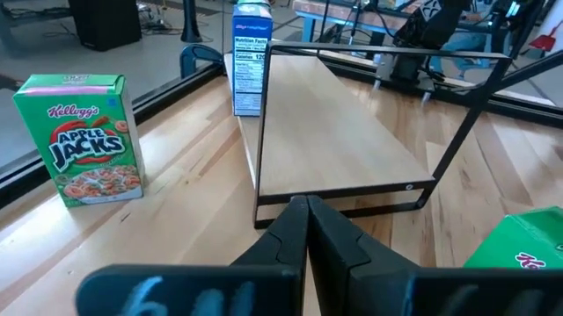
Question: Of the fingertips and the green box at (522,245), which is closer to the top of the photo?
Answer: The fingertips.

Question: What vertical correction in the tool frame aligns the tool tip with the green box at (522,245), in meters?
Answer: Down by 0.046 m.

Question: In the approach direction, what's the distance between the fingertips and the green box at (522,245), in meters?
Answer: 0.040 m.

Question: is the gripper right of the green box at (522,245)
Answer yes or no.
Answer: No.

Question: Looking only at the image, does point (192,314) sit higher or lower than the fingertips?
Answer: Lower.

